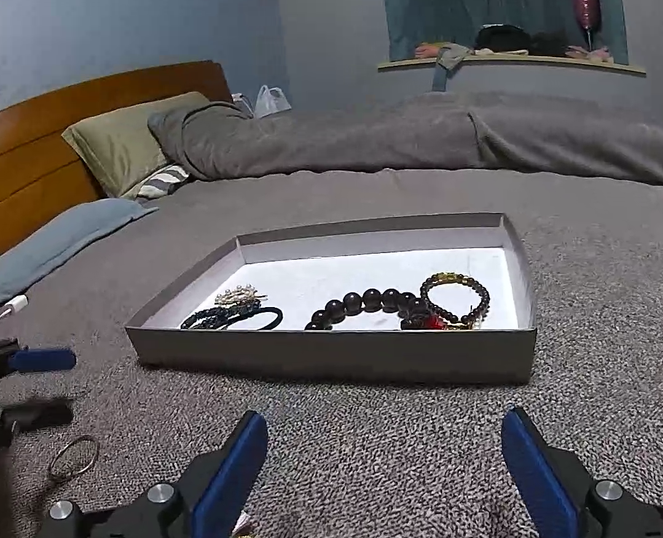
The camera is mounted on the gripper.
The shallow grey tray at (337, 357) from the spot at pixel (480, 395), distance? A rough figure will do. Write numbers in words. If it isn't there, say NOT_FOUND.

eight centimetres

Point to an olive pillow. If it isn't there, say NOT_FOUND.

(127, 144)

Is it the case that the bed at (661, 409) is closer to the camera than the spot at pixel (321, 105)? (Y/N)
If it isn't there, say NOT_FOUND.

Y

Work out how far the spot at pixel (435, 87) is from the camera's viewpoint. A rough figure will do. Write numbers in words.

two hundred five centimetres

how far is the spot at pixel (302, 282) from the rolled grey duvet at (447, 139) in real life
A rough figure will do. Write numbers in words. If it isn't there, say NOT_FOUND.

fifty-two centimetres

